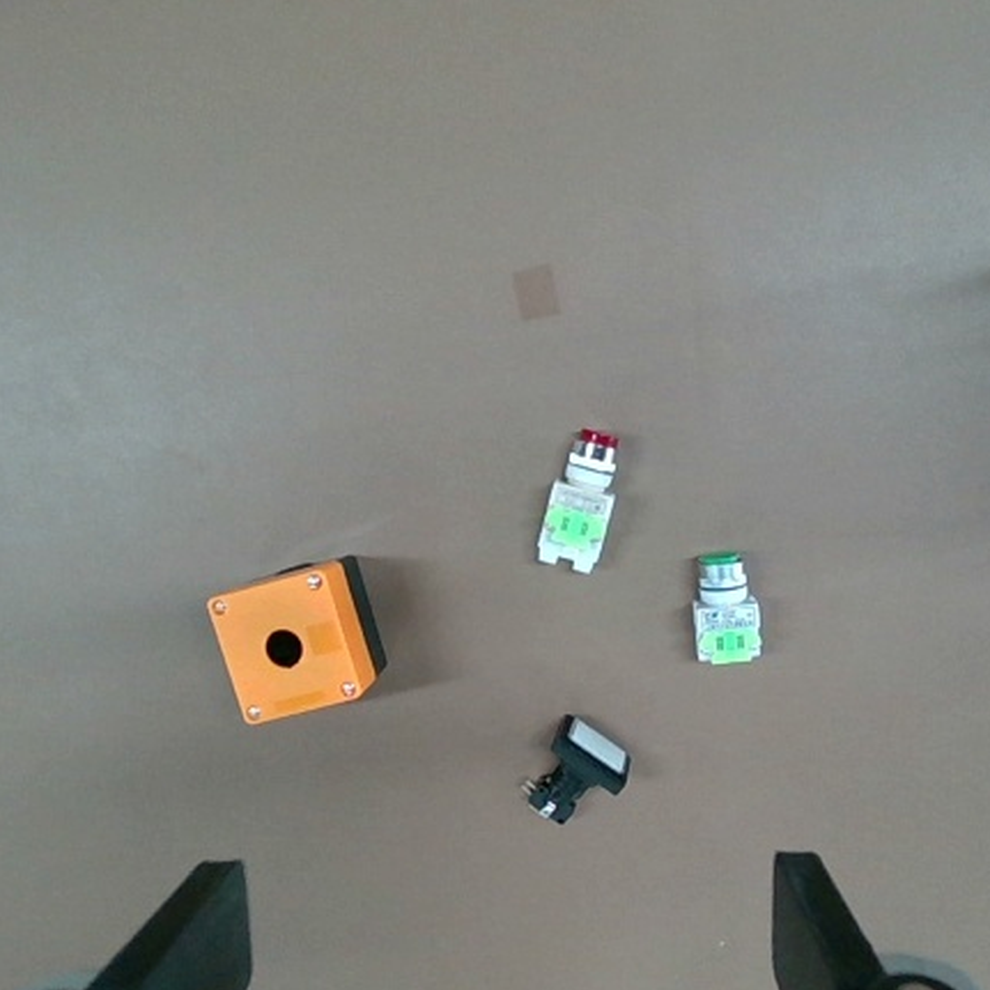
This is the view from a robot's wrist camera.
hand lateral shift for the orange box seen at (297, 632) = 14 centimeters to the left
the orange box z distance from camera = 50 centimeters
